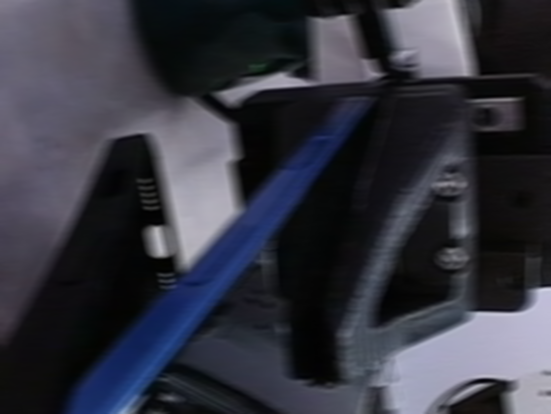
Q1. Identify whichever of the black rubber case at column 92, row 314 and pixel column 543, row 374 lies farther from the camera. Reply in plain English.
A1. I think pixel column 543, row 374.

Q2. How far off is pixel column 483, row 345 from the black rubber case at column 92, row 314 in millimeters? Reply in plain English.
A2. roughly 729 millimeters

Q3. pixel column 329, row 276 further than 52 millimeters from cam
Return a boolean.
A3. true

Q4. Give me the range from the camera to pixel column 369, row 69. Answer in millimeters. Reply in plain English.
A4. About 188 millimeters from the camera.

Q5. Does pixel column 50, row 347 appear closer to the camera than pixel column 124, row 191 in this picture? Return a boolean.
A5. true

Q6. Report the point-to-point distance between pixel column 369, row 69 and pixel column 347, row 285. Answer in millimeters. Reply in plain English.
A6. Around 91 millimeters.

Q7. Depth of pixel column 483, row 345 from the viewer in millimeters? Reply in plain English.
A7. It's roughly 735 millimeters from the lens.

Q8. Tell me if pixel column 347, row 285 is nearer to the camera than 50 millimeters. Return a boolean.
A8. false

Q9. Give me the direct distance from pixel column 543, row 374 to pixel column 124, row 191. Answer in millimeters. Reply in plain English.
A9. 522 millimeters

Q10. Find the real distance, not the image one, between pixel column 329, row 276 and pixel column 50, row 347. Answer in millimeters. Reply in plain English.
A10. roughly 63 millimeters

